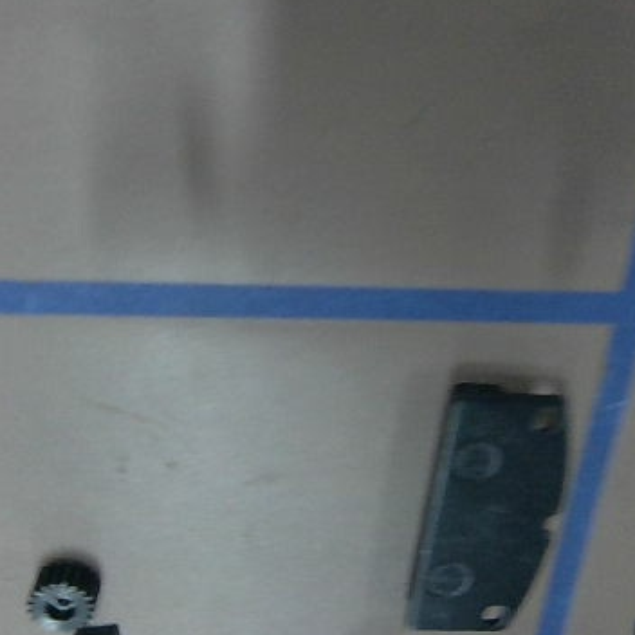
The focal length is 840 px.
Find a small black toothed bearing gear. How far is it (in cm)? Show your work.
Position in the image: (64, 594)
Opposite edges: (54, 629), (71, 561)
Size in the image = √((71 - 54)² + (629 - 561)²) = 70 px
True size ≈ 2.2 cm
Depth = focal length × true size / size in the image = 840 × 2.2 / 70 = 26.4 cm
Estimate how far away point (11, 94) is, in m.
0.204
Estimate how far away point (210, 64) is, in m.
0.204
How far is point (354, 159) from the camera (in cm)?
21.6
